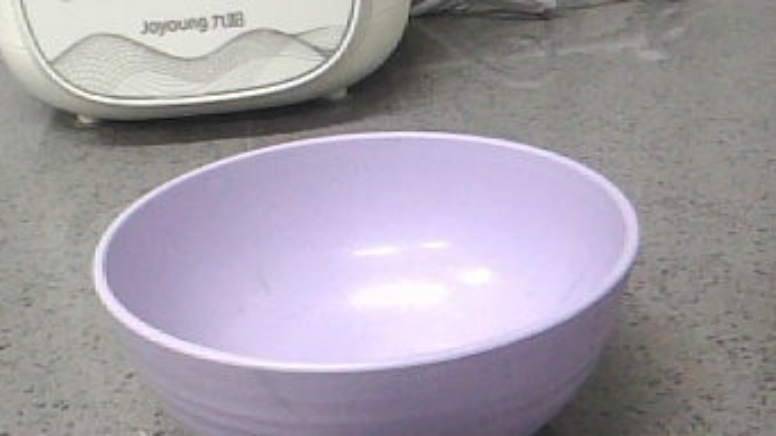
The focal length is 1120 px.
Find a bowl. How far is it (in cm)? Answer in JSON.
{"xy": [370, 307], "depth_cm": 33.2}
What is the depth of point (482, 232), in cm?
32.4
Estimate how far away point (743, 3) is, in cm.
63.0
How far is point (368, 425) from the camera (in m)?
0.23
